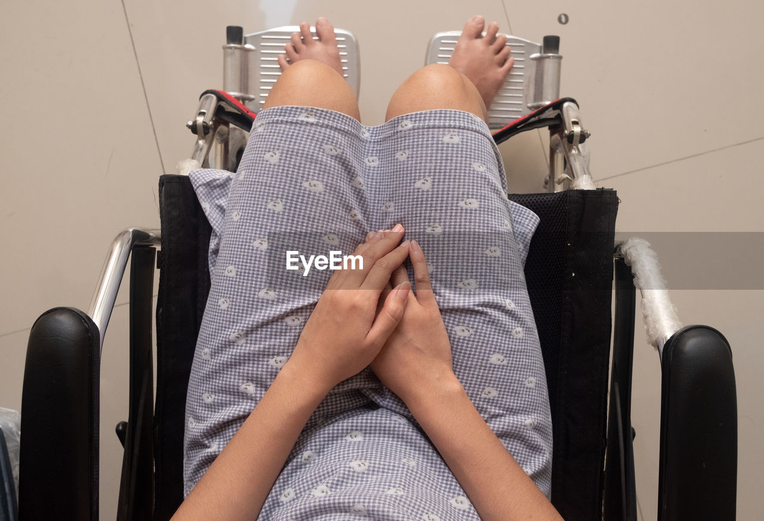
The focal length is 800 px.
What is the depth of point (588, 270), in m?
0.945
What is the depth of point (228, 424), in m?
0.863
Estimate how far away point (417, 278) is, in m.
0.872
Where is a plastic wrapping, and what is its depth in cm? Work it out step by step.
Position in the image: (651, 291)
Endpoints: (634, 237), (665, 343)
Size in pixels = sqrt((665 - 634)**2 + (343 - 237)**2) = 110 px
Real size ~ 12.0 cm
Depth = focal length * real size / size in pixels = 800 * 12.0 / 110 = 87.3 cm
